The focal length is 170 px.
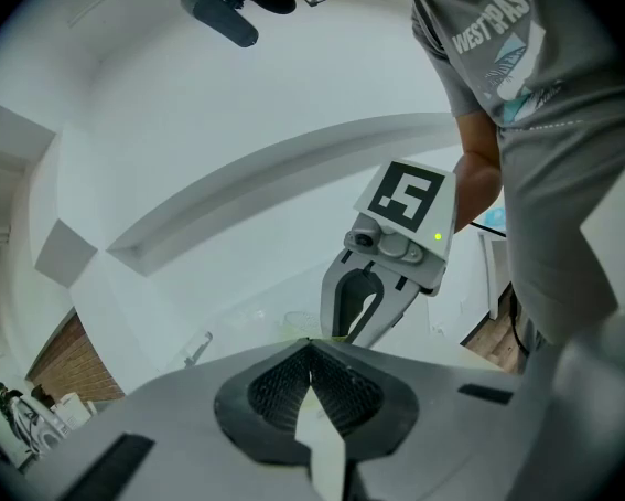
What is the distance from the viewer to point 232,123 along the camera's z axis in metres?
0.421

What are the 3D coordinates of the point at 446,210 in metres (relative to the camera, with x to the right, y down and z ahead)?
(0.097, -0.030, 0.100)

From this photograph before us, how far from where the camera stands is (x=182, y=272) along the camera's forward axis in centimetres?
56.7

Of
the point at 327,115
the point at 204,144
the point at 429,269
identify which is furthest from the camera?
the point at 327,115

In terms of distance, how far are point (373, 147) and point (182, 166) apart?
76.3 cm

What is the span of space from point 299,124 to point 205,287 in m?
0.684

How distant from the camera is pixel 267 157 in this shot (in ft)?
1.691

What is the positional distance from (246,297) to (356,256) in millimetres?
564

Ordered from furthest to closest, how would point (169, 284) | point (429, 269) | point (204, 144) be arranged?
point (169, 284)
point (204, 144)
point (429, 269)

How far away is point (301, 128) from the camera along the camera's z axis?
1.518ft

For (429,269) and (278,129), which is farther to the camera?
(278,129)

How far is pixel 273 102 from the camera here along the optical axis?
436 mm

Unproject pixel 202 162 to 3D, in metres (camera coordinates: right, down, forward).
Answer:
(-0.336, -0.272, 0.422)

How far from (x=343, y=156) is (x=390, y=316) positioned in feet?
2.287

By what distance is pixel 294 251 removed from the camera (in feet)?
2.087

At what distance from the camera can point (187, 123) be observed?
40.2cm

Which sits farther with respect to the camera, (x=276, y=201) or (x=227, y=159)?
(x=276, y=201)

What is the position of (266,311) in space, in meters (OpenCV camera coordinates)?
(-0.184, 0.244, 0.625)

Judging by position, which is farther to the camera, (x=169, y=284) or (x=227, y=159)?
(x=169, y=284)

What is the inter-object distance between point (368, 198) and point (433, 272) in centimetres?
8.8

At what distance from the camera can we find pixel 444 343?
0.780m

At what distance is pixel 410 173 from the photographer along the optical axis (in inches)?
4.78

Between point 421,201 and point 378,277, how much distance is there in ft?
0.257
